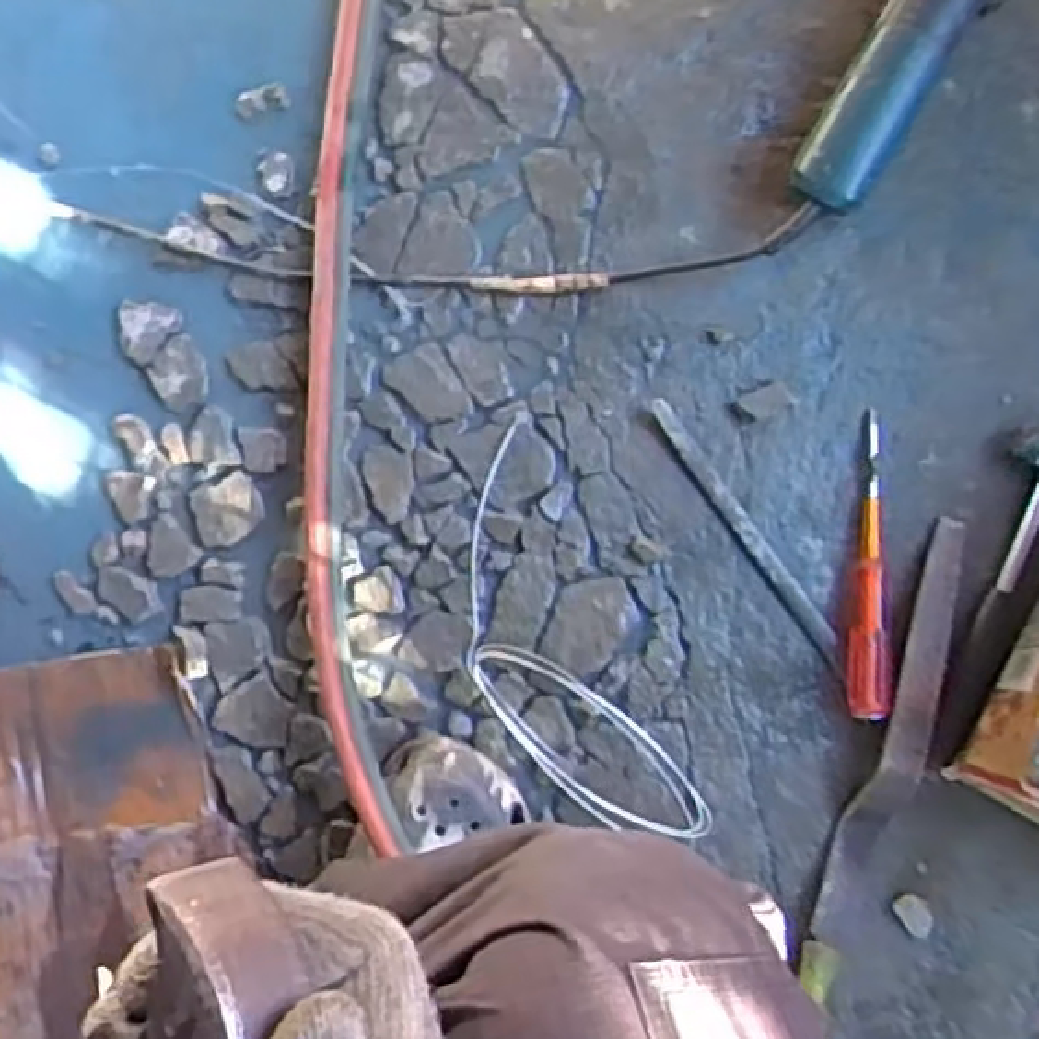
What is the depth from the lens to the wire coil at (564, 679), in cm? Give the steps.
Edges: (506, 427), (704, 838)
Physical size parallel to the image plane: about 28.8 cm
Size in pixels = sqrt((704 - 506)^2 + (838 - 427)^2) = 456 px
Focal length: about 1110 px
Distance from the camera = focal length * physical size / size in pixels = 1110 * 28.8 / 456 = 70.1 cm
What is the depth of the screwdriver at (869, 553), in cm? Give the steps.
Edges: (867, 410), (867, 721)
Physical size parallel to the image plane: about 20.2 cm
Size in pixels = 721 - 410 = 311 px
Distance from the camera = focal length * physical size / size in pixels = 1110 * 20.2 / 311 = 72.1 cm
